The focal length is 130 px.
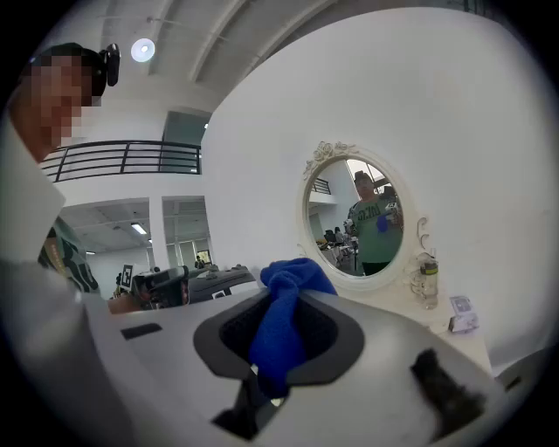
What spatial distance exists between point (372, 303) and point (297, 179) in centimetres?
74.9

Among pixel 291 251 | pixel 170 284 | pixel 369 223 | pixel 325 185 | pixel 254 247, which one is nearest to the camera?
pixel 170 284

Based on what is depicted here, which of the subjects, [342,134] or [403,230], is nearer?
[403,230]

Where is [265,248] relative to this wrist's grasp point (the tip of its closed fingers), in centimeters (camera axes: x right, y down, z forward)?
(-12.7, 15.0, 93.3)

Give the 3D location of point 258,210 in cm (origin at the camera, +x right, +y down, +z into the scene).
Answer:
(-19.1, -9.8, 105.4)

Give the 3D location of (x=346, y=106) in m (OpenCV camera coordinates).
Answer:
(0.314, -0.567, 0.485)

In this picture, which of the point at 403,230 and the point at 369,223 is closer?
the point at 403,230

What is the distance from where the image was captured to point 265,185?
0.96 m

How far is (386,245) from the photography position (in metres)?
0.47

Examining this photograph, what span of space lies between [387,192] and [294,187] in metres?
0.48

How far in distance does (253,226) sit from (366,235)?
857 mm

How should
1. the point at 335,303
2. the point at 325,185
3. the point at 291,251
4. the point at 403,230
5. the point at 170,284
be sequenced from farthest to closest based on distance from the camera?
1. the point at 291,251
2. the point at 325,185
3. the point at 403,230
4. the point at 170,284
5. the point at 335,303

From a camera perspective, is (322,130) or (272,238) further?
(272,238)

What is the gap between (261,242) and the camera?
3.490 ft

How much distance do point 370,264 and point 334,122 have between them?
70.4 centimetres

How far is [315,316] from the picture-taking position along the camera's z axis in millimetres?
70

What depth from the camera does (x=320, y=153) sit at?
0.58 meters

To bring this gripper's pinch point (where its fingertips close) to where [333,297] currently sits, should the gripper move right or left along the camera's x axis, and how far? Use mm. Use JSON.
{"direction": "right", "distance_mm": 43}

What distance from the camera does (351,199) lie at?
57.0 centimetres

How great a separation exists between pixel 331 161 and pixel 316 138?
0.17m

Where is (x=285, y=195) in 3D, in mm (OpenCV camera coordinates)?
(21, -171, 824)

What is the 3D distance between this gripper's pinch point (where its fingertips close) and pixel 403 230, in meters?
0.55

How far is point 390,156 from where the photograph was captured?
0.40 m

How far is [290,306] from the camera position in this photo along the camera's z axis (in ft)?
0.27

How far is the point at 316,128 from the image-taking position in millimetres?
612

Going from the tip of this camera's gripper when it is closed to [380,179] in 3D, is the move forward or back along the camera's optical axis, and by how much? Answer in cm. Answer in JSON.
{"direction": "forward", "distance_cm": 35.1}

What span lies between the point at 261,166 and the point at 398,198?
894mm
